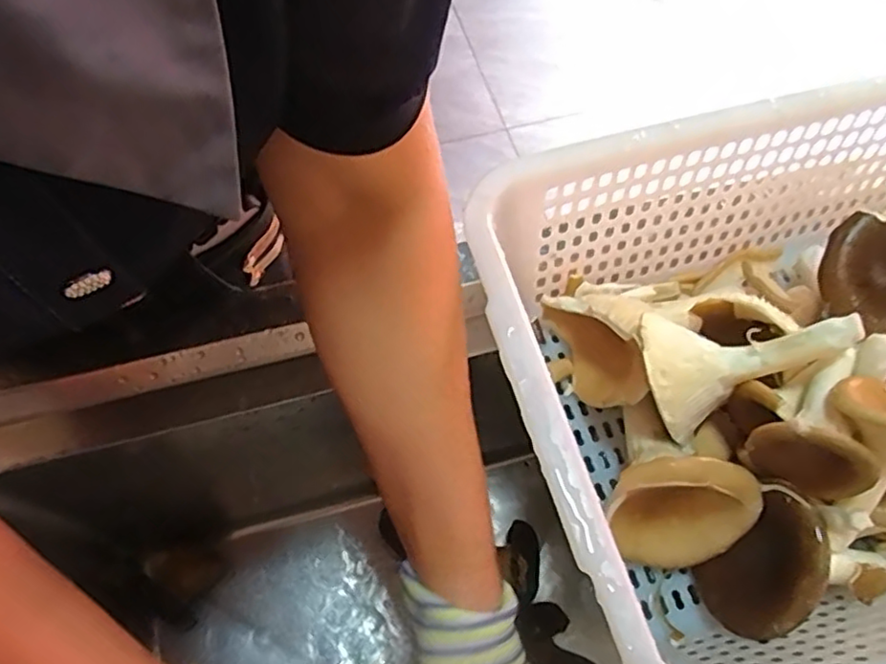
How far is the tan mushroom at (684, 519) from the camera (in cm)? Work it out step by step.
Edge pixels: (606, 511), (761, 511)
Actual span ≈ 8.4 cm
Span in the image = 761 - 606 = 155 px
Focal length ≈ 640 px
Distance from the camera = focal length × actual span / span in the image = 640 × 8.4 / 155 = 34.7 cm
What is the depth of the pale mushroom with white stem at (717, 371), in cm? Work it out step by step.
Edge pixels: (639, 332), (864, 337)
Actual span ≈ 12.2 cm
Span in the image = √((864 - 639)² + (337 - 332)²) = 225 px
Distance from the camera = focal length × actual span / span in the image = 640 × 12.2 / 225 = 34.7 cm
